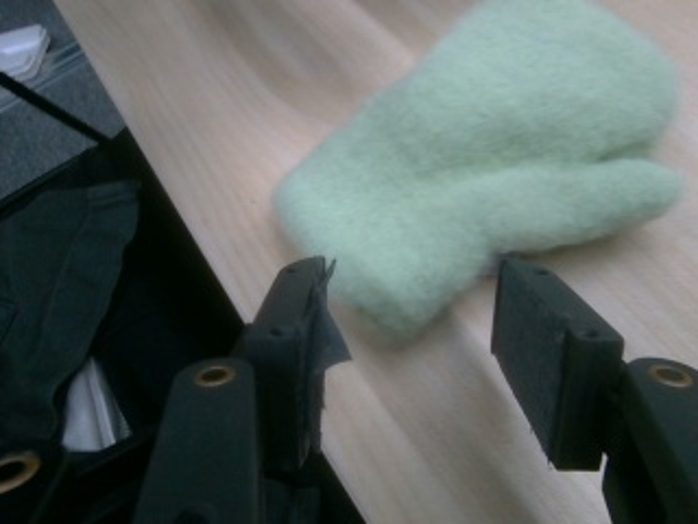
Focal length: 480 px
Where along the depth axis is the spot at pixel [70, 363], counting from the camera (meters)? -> It's 0.218 meters away.
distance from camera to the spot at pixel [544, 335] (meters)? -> Maybe 0.072 meters.
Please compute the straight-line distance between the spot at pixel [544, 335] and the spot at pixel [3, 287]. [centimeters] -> I get 27.3 centimeters.
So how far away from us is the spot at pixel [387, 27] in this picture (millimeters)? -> Looks like 176 millimeters.
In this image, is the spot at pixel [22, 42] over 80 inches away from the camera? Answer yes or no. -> No.
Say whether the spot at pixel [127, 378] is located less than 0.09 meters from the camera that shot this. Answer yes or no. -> No.
